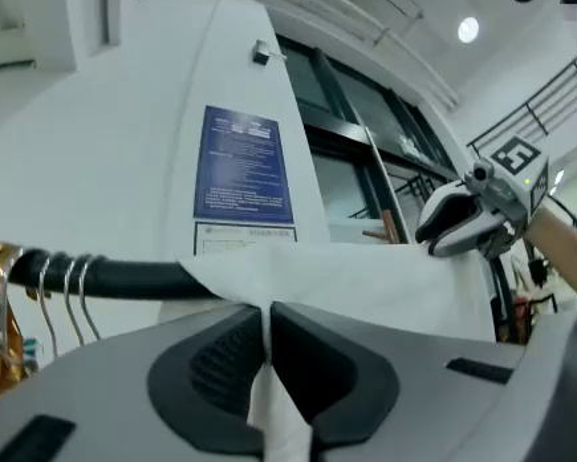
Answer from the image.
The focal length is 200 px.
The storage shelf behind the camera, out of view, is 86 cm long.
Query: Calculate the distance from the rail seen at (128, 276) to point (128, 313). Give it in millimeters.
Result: Roughly 400 mm.
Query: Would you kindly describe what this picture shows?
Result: A wrist-level view looks past dark gripper fingers at a white cloth, also held by a second gripper on the right, beside a black rail with metal hangers in a white-walled room with tall windows.
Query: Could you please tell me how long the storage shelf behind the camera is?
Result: The storage shelf behind the camera is 86 cm long.
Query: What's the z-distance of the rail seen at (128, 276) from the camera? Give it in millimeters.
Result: Maybe 95 mm.
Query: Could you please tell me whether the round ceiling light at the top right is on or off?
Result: Switched on
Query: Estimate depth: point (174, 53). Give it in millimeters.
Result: It's roughly 647 mm from the lens.
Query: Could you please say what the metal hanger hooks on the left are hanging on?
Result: A black rail
